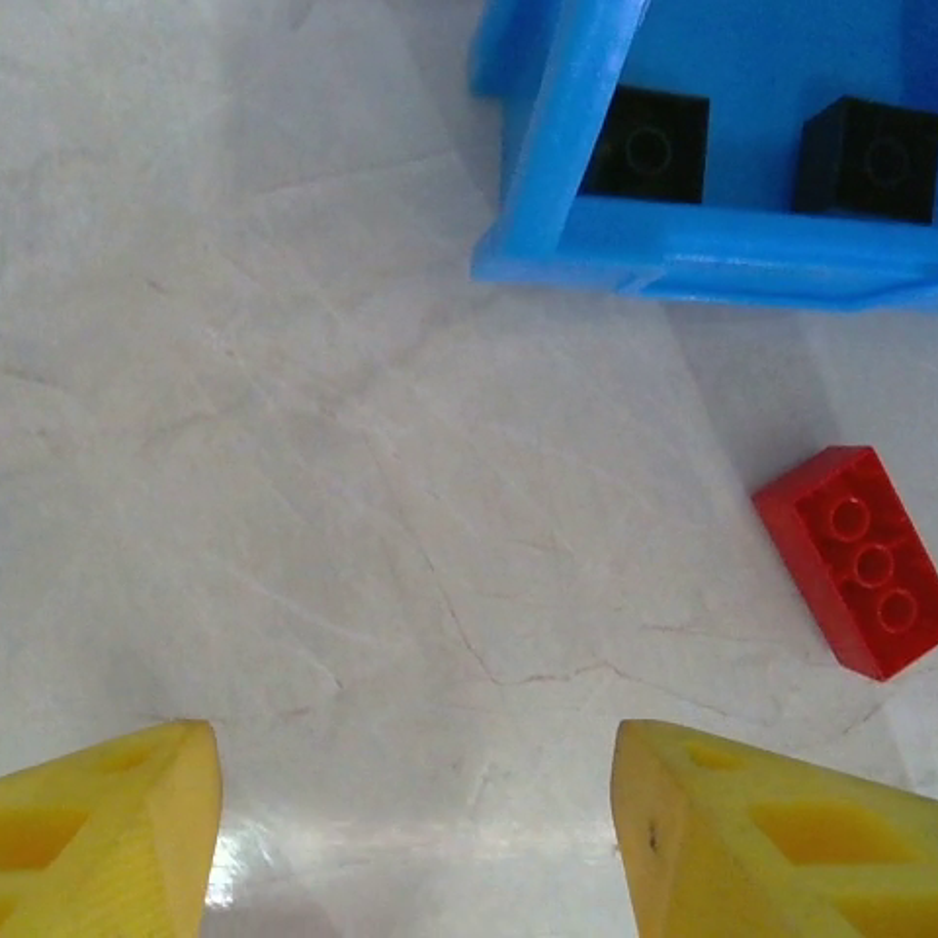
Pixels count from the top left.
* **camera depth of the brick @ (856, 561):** 22 cm.
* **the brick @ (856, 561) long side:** 7 cm.
